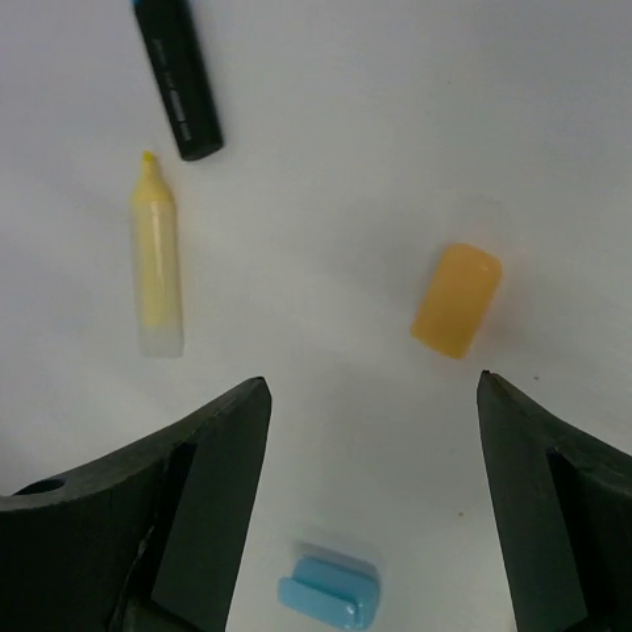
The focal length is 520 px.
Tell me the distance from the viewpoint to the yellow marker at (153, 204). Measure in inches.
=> The depth is 10.0 in.
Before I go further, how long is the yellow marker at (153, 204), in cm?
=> Around 10.3 cm, longest side.
